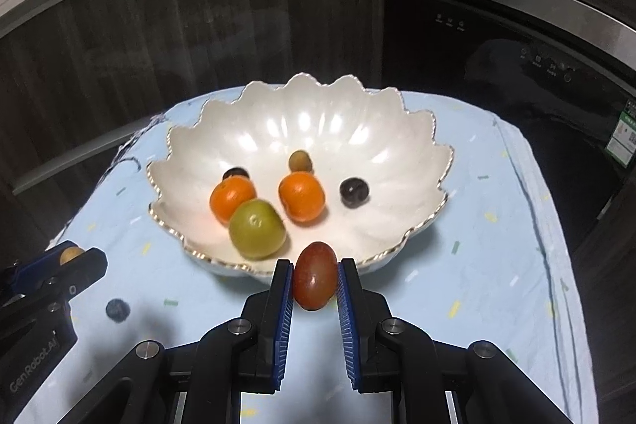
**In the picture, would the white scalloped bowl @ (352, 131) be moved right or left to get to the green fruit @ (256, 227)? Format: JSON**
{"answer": "left"}

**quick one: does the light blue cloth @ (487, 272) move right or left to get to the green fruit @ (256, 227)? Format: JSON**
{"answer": "left"}

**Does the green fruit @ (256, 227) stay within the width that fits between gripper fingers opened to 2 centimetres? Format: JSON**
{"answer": false}

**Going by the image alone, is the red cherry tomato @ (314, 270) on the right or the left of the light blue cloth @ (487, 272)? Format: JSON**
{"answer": "left"}

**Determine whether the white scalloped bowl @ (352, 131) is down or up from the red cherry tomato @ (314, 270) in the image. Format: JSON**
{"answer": "up"}

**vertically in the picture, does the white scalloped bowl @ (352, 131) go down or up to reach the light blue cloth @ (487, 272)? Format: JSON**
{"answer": "down"}

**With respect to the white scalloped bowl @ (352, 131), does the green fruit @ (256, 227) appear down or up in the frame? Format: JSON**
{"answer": "down"}

